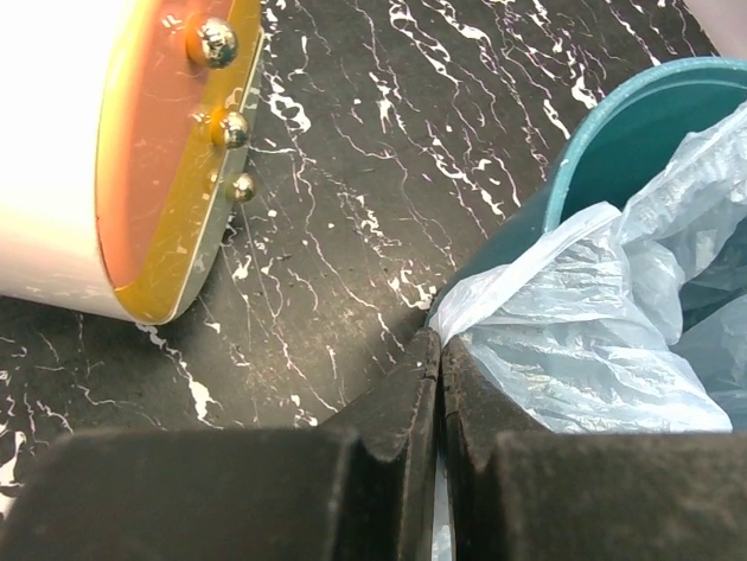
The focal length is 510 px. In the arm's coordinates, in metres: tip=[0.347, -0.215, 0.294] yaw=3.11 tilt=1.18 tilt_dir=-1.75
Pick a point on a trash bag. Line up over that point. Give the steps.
Trash bag: at (740, 305)
Where the gripper would land: (324, 394)
Offset right in the picture ≈ 0.190 m
Offset up in the picture ≈ 0.038 m
Picture right, in the arm's axes = (cos(yaw), sin(yaw)) = (cos(3.11), sin(3.11)) = (-1.000, 0.032)
Picture up, in the arm's axes = (-sin(yaw), cos(yaw)) = (-0.032, -1.000)
Move = offset right · picture right + offset up · picture up = 0.190 · (-1.000, 0.032) + 0.038 · (-0.032, -1.000) = (-0.191, -0.032) m
New position = tip + move = (0.347, -0.215) + (-0.191, -0.032) = (0.156, -0.247) m
Length of the move = √((-0.191)² + (-0.032)²) = 0.194 m
Lined up already (within 0.02 m)? 0.194 ≥ 0.02, so no
